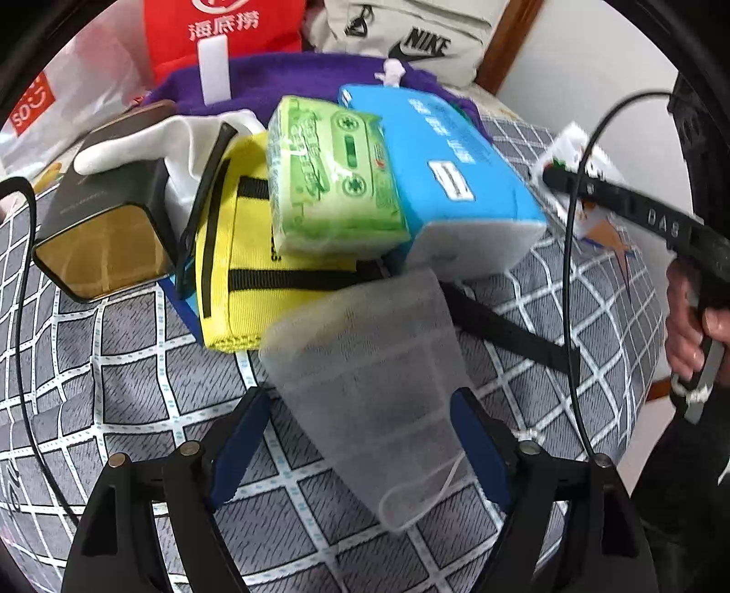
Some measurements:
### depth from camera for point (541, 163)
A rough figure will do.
0.15 m

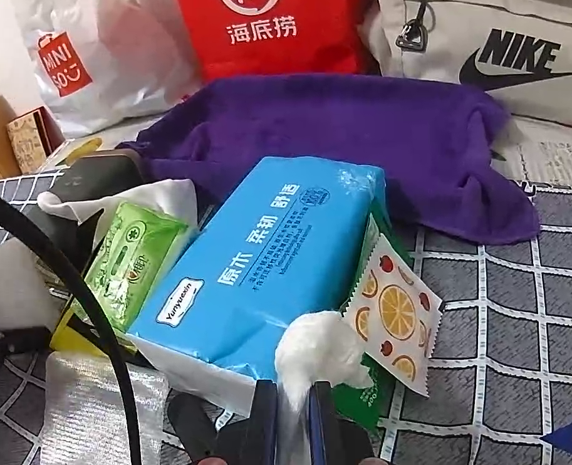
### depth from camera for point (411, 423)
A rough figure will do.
0.16 m

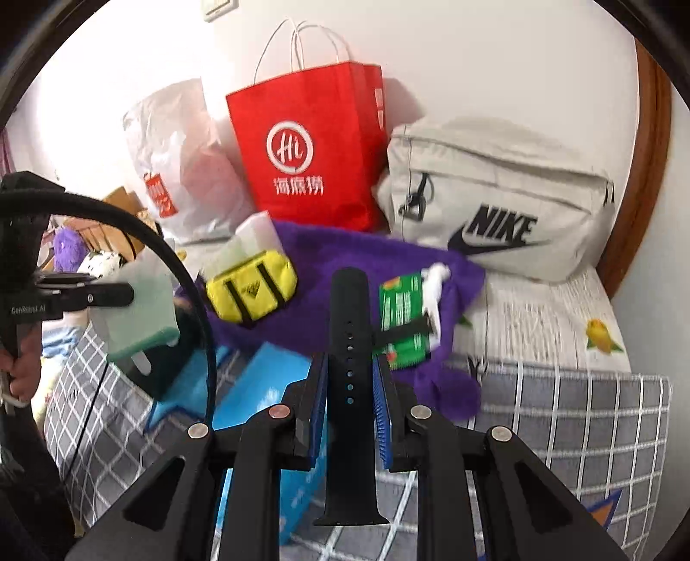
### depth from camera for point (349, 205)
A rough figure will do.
0.39 m

